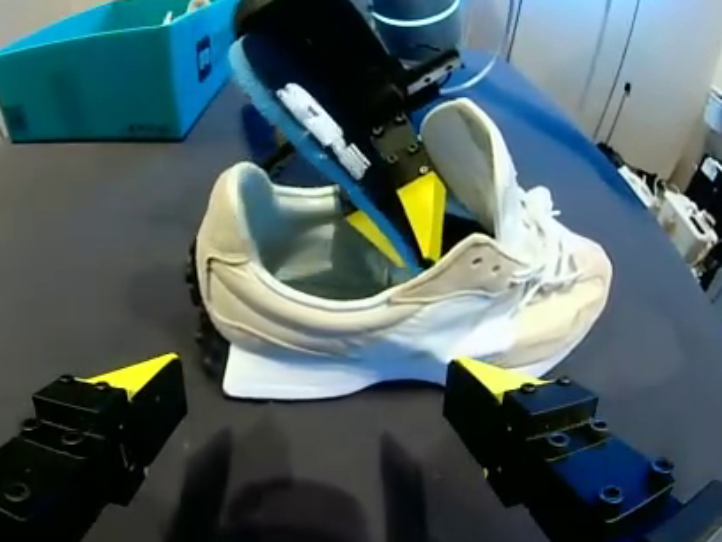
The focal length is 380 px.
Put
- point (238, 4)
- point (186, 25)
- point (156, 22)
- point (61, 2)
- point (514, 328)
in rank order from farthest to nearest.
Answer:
point (61, 2) > point (156, 22) > point (186, 25) > point (514, 328) > point (238, 4)

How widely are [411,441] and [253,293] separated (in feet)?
0.42

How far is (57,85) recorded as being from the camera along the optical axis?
0.966ft

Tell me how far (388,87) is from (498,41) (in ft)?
7.05

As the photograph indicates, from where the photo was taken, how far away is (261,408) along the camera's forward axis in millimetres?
201

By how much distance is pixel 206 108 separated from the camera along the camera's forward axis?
439mm

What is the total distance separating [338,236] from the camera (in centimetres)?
21.9

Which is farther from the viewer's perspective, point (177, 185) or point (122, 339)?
point (177, 185)

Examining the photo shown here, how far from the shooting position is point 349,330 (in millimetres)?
157

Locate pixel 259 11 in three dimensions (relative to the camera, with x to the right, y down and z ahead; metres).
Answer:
(-0.045, -0.121, 0.140)

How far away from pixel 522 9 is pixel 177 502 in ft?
7.78

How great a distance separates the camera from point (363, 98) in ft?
0.62

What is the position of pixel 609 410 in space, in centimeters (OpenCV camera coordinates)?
(18.6, 10.9, 22.0)

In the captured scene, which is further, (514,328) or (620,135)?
(620,135)

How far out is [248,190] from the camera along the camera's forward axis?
160mm

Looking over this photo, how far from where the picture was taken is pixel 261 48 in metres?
0.16

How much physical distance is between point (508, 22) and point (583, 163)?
5.681 feet

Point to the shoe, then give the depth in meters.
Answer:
(411,291), 0.153 meters
